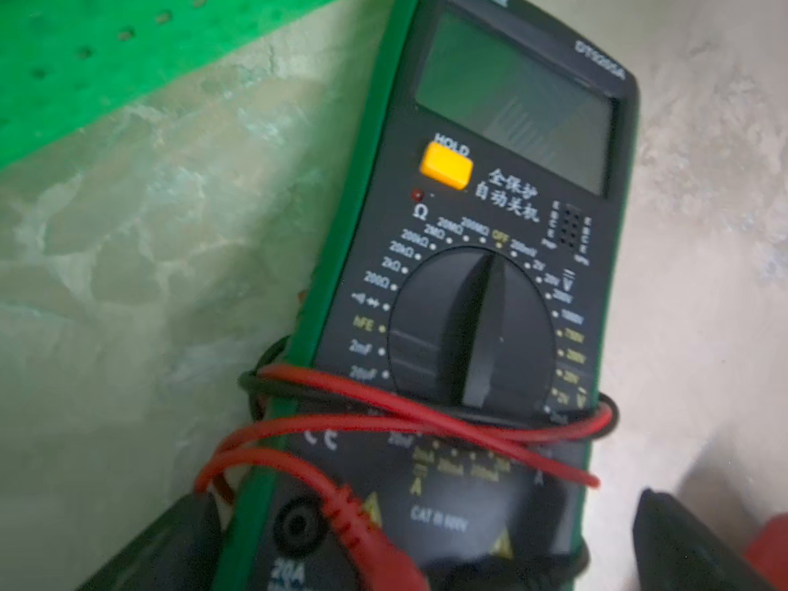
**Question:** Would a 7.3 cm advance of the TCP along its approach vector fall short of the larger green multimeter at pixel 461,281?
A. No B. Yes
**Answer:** A. No

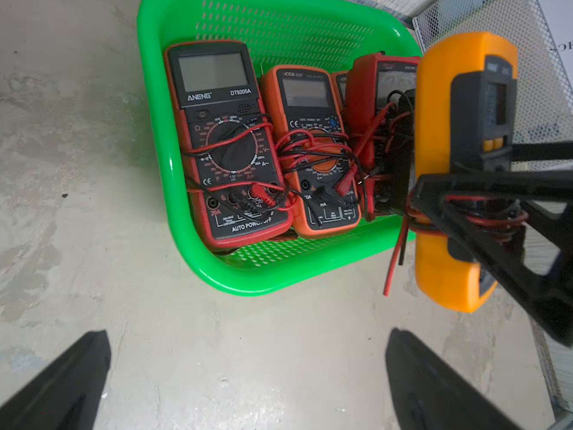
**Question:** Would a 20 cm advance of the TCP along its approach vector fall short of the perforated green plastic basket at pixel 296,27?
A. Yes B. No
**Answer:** A. Yes

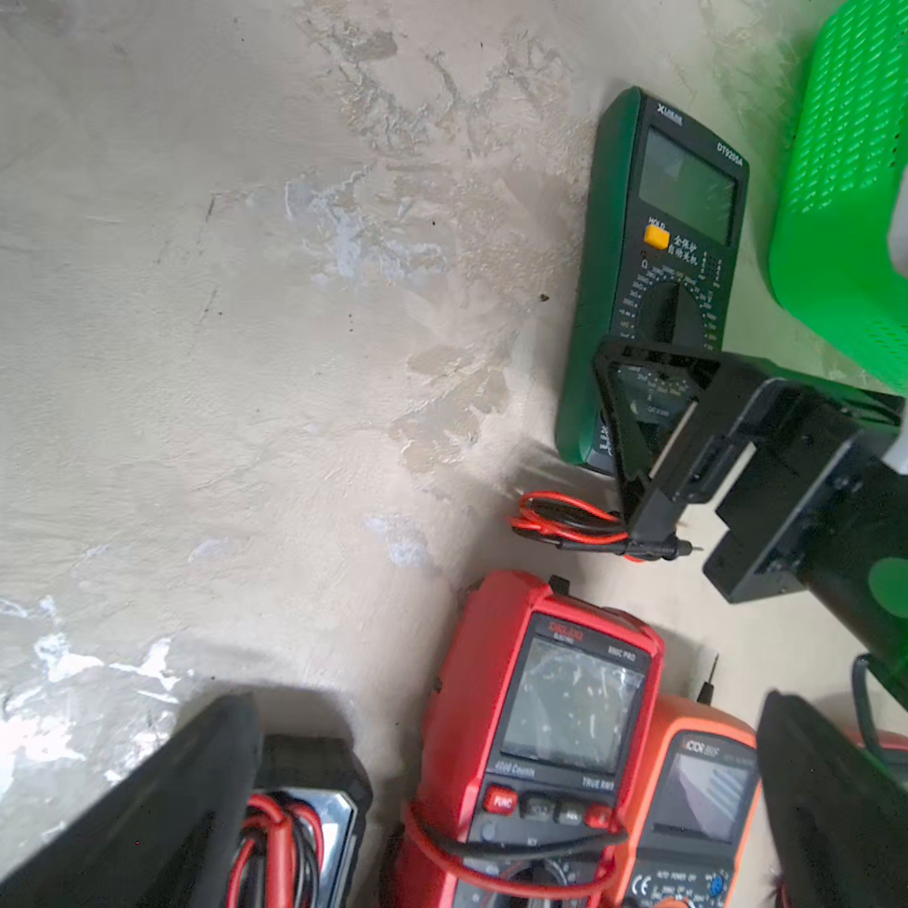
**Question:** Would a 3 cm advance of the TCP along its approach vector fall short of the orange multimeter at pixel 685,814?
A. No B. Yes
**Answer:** B. Yes

